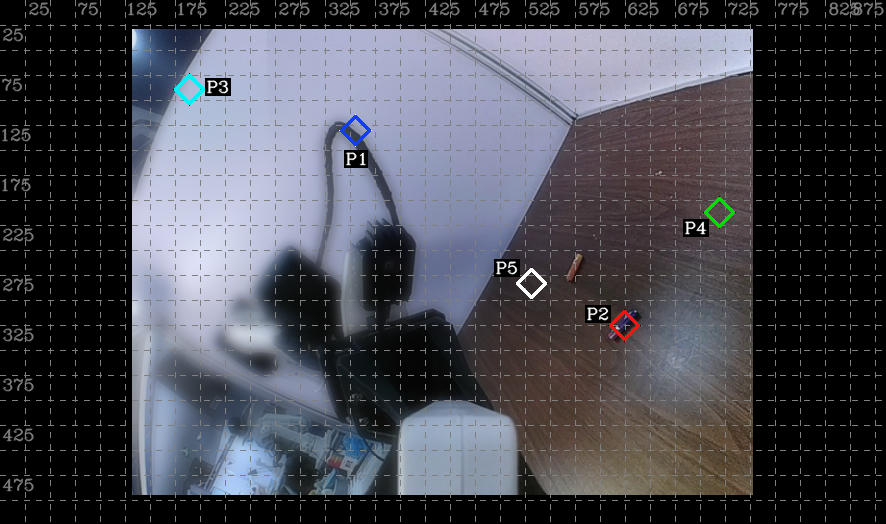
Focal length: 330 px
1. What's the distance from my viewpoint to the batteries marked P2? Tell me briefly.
13.2 inches.
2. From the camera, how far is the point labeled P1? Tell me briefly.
Depth: 27.1 inches.
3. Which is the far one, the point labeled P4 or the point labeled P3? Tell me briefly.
The point labeled P3, I'd say.
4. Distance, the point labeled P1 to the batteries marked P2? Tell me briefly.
Somewhere around 25.7 inches.
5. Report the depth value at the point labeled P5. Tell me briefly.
22.8 inches from the camera.
